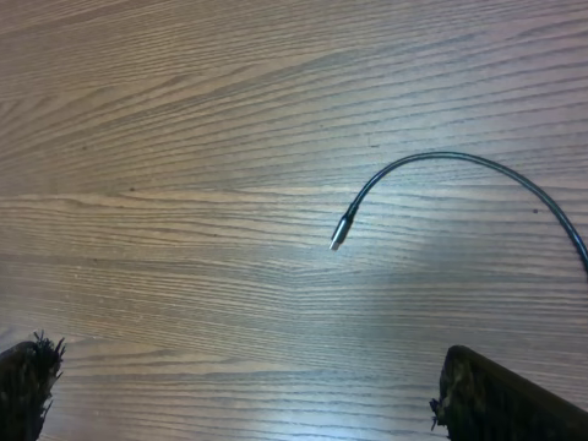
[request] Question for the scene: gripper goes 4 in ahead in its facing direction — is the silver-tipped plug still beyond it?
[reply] yes
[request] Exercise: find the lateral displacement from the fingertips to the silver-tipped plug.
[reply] 3.2 in to the right
